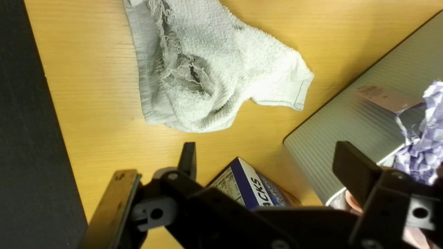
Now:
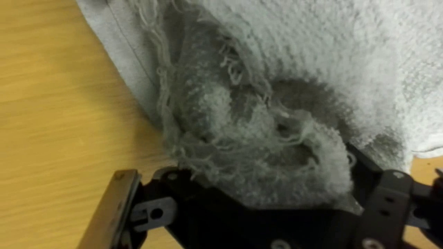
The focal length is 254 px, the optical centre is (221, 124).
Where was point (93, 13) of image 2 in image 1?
[133, 14]
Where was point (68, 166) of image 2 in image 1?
[106, 79]
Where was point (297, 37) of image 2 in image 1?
[211, 48]
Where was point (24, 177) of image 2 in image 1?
[84, 80]
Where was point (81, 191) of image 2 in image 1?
[109, 92]
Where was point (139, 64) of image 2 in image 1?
[149, 40]
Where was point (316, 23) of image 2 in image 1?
[218, 45]
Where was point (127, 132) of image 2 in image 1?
[137, 68]
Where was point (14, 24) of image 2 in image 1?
[96, 11]
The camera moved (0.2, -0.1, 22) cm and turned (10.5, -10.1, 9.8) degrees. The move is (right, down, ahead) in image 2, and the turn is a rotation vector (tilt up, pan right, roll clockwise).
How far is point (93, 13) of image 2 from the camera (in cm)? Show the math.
In image 1: (133, 14)
Lens distortion: small
With the camera's turn undone = (133, 14) rotated by (-10.5, 10.1, -9.8) degrees = (172, 80)
Parallax in x = 172 - 93 = 79 px
Pixels from centre = 172 - 221 = -49 px
Depth = (focal length * move right - pixels from centre * move ahead) / parallax = (254 * 0.2 - (-49) * 22) / 79 = (50.8 - (-1078)) / 79 = 1128.8 / 79 = 14.3 cm
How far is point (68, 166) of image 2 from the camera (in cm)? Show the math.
In image 1: (106, 79)
Lens distortion: small
With the camera's turn undone = (106, 79) rotated by (-10.5, 10.1, -9.8) degrees = (155, 142)
Parallax in x = 155 - 68 = 87 px
Pixels from centre = 155 - 221 = -66 px
Depth = (focal length * move right - pixels from centre * move ahead) / parallax = (254 * 0.2 - (-66) * 22) / 87 = (50.8 - (-1452)) / 87 = 1502.8 / 87 = 17.3 cm
